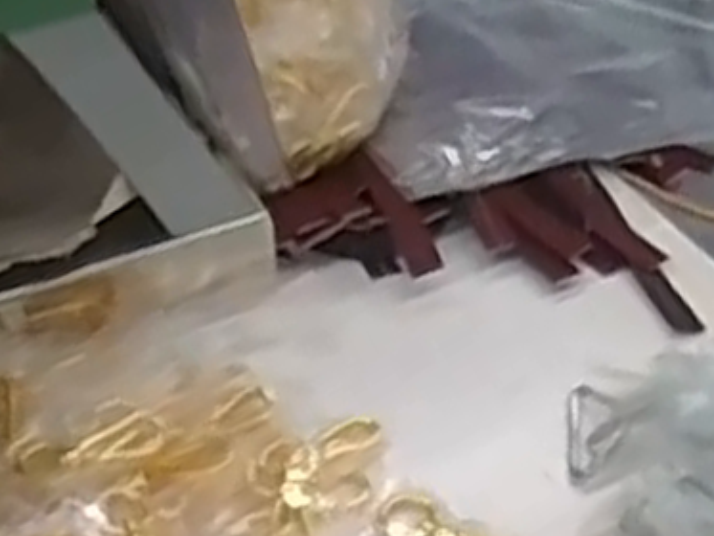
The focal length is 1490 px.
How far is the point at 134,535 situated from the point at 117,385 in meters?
0.071

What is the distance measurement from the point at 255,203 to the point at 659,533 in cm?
23.3

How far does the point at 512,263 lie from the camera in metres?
0.682

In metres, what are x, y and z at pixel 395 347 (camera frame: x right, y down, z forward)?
(0.016, 0.034, 0.640)

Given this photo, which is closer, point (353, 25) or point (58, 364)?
point (58, 364)

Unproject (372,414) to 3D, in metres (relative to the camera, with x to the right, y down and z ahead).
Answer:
(0.006, 0.059, 0.603)

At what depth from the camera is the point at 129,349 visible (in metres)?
0.600

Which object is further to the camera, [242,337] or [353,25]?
[353,25]

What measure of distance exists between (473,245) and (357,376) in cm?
10.0

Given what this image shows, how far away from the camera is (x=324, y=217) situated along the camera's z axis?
66.9cm

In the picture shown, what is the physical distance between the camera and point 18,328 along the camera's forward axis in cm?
62.0

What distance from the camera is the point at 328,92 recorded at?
68.2 cm

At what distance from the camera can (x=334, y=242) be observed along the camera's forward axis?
686 millimetres

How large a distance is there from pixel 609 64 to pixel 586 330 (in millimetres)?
211

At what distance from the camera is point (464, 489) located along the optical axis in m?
0.579

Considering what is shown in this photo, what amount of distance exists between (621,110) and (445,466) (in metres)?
0.243

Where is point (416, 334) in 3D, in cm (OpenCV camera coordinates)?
(2.6, 2.9, 64.7)

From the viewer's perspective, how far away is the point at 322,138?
0.685 metres

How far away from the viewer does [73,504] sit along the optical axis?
1.778 feet

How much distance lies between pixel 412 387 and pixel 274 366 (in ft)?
0.190
